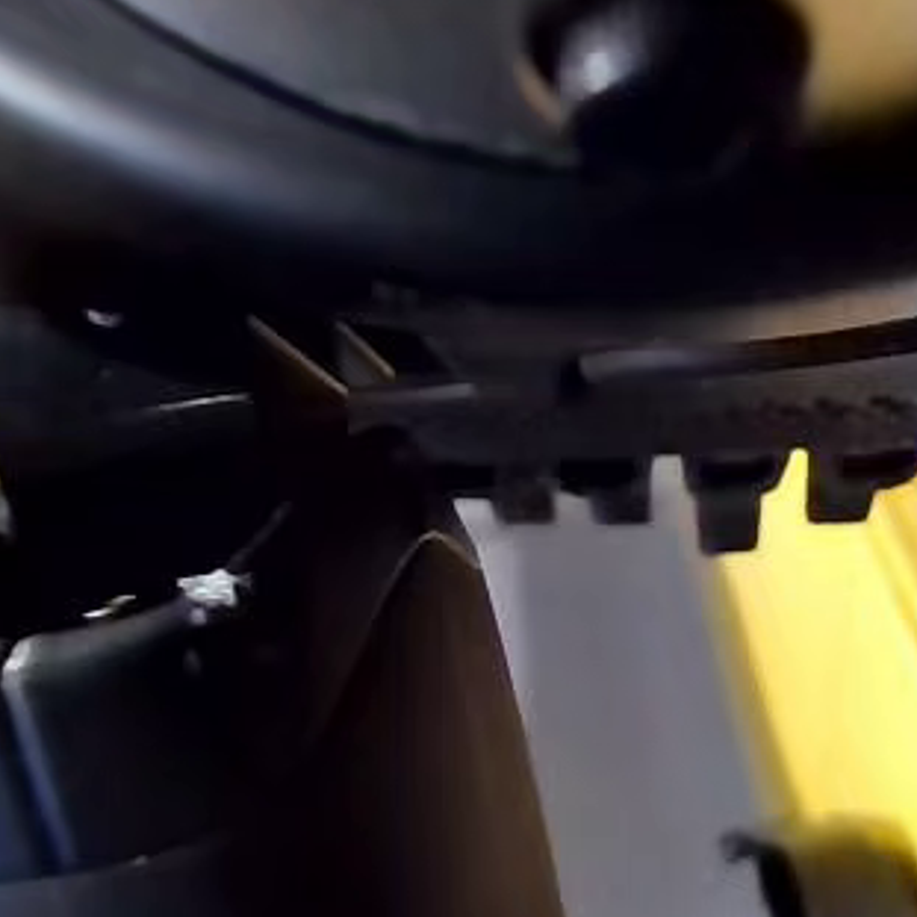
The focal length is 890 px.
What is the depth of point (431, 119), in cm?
5.2
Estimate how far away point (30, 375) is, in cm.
6.9
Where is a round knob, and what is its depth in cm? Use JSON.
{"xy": [673, 69], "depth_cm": 4.8}
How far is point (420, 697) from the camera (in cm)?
7.9
